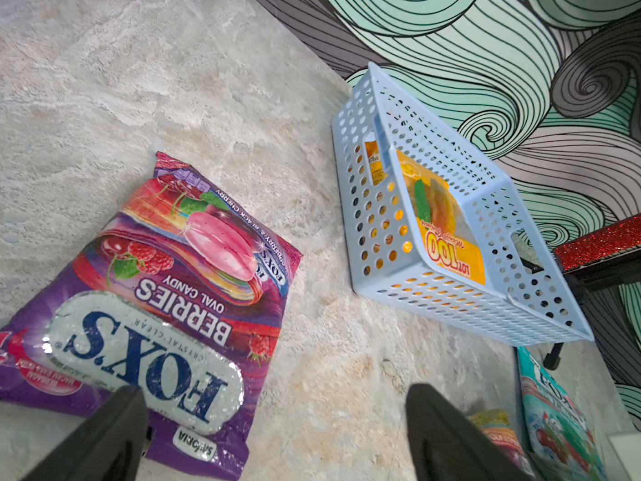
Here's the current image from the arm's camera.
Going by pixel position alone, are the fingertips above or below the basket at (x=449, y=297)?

below

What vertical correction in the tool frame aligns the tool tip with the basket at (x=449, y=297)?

down 99 mm

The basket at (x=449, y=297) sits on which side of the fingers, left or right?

right

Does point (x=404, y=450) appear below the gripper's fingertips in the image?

yes

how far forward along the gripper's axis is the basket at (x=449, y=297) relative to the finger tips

roughly 166 mm

